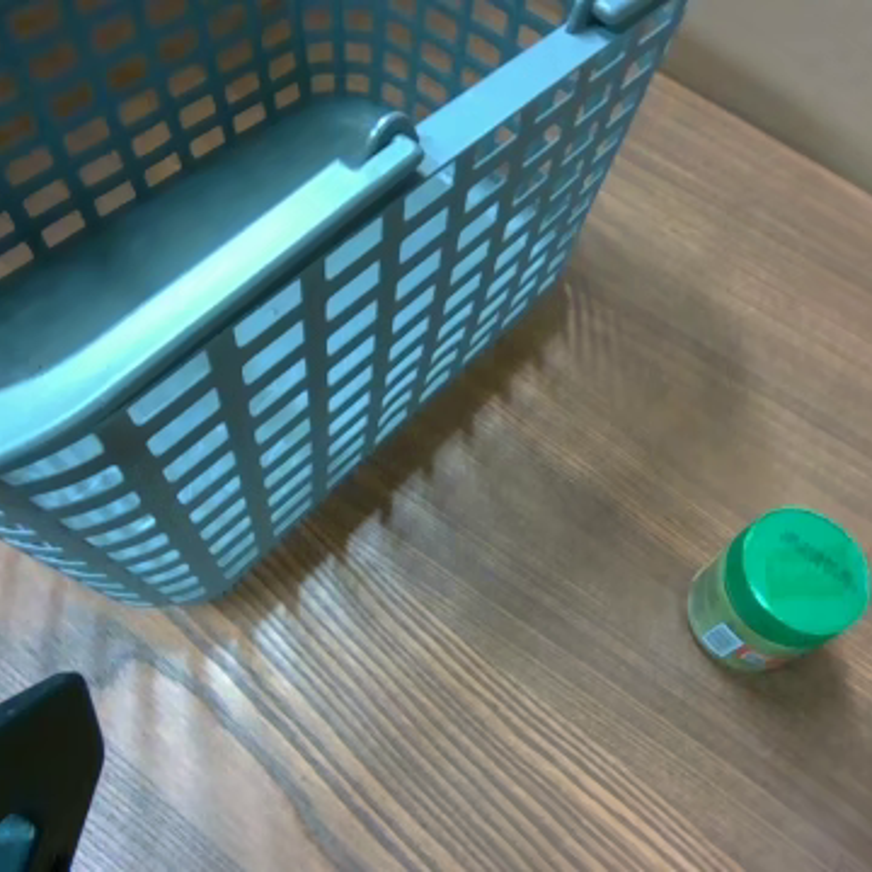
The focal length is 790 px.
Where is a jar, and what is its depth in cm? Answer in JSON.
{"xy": [781, 592], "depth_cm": 37.5}
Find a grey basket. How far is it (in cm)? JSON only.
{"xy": [136, 233], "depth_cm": 51.0}
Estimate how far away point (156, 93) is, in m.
0.483
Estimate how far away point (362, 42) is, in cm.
54.2
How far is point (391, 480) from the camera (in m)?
0.470
